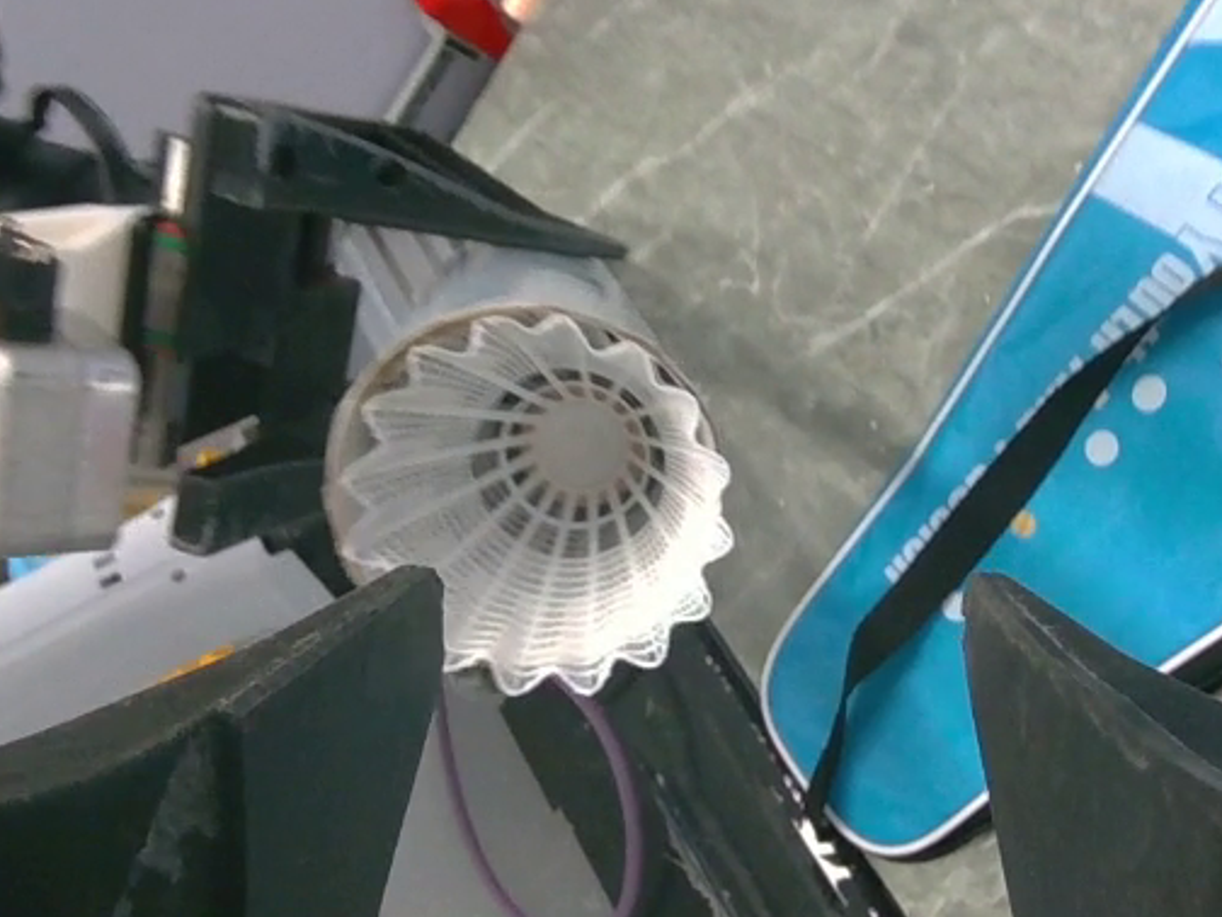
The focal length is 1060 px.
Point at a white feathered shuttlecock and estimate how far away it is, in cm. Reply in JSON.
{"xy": [537, 479], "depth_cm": 18.9}
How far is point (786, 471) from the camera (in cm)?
46.1
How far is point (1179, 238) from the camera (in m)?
0.352
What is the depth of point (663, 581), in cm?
18.8
